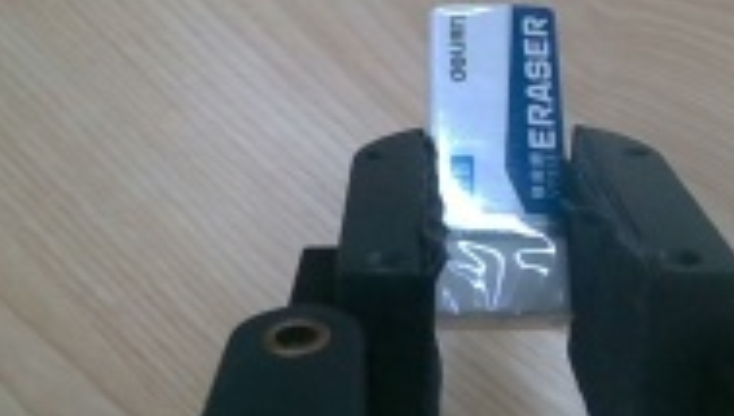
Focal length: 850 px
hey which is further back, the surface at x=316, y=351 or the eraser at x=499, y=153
eraser at x=499, y=153
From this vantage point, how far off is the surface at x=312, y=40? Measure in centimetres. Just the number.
19.2
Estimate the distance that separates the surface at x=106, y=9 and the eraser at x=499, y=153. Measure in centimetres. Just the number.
14.2
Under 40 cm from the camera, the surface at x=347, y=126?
Yes.
